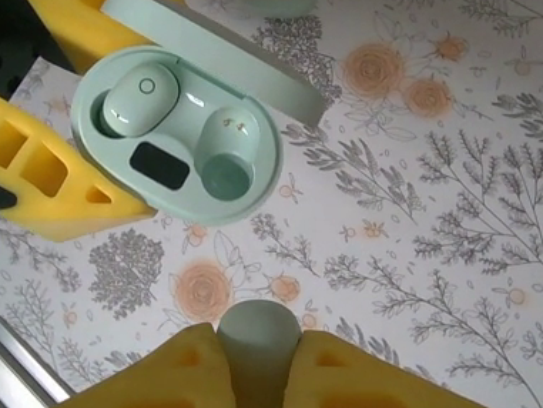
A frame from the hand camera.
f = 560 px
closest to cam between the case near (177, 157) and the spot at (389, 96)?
case near (177, 157)
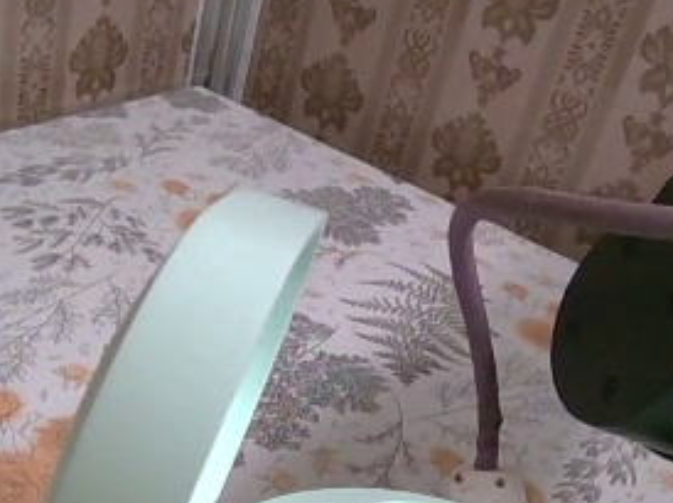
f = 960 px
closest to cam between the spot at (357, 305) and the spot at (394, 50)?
spot at (357, 305)
